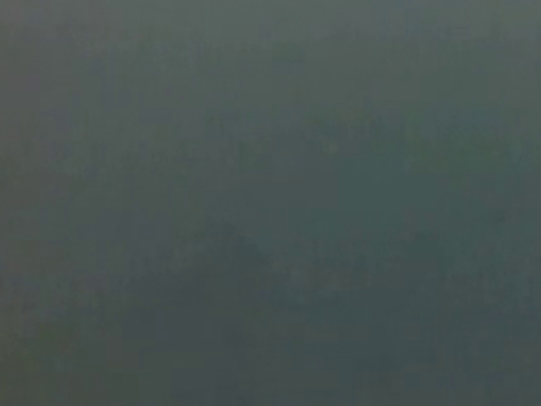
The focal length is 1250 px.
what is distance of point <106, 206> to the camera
Looks like 37.2 cm.
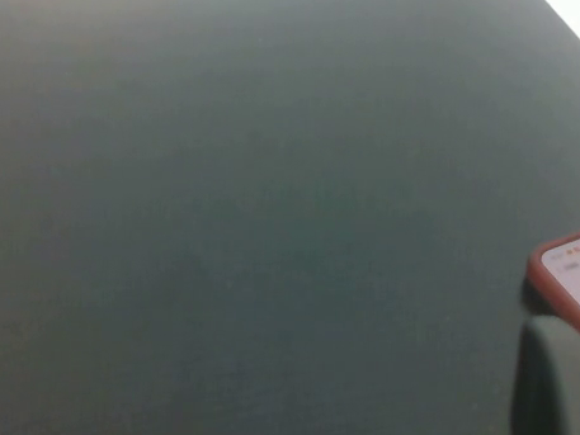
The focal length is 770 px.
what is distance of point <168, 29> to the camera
Looks like 52.3 cm.
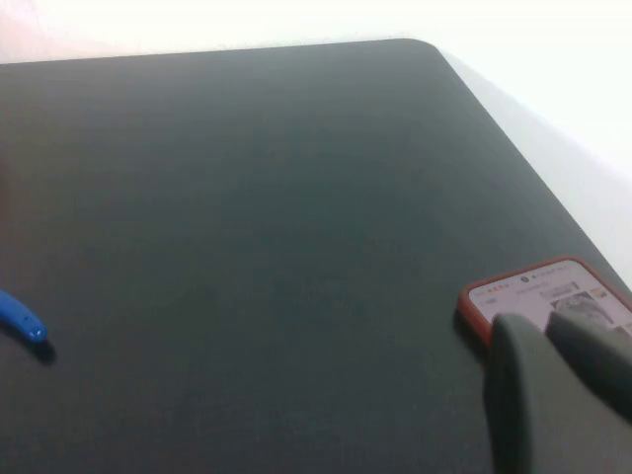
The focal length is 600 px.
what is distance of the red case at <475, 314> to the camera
Looks like 34.0 cm.
